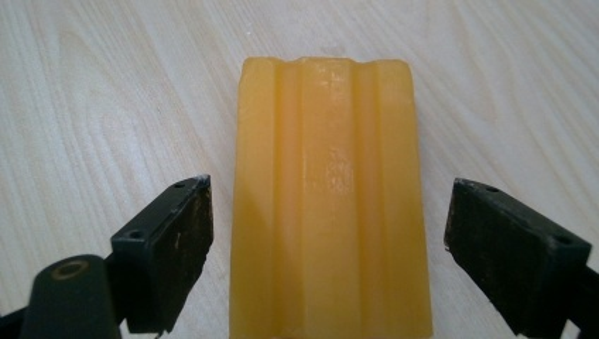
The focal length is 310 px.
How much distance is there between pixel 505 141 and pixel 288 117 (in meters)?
0.110

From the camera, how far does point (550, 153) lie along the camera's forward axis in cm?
14.9

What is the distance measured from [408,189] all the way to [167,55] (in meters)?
0.134

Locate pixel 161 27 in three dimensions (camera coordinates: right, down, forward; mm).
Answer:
(-72, -74, 160)

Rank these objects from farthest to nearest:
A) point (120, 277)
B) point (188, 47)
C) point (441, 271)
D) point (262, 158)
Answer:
point (188, 47)
point (441, 271)
point (262, 158)
point (120, 277)

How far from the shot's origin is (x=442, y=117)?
0.152 m

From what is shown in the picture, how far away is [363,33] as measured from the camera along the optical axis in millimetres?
161

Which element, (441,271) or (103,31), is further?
(103,31)

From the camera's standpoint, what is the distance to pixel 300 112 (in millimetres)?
121

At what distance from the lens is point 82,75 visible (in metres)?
0.153

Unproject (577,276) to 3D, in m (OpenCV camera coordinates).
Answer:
(0.055, 0.021, 0.060)

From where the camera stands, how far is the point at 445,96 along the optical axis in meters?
0.154

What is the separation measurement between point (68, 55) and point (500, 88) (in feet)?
0.726

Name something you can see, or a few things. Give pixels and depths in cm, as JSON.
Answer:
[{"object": "yellow block", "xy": [332, 205], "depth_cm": 11.3}]

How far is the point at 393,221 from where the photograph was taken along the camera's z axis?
0.113m

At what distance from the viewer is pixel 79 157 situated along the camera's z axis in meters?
0.145

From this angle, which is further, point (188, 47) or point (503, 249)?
point (188, 47)

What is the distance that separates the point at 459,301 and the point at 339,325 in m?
0.065
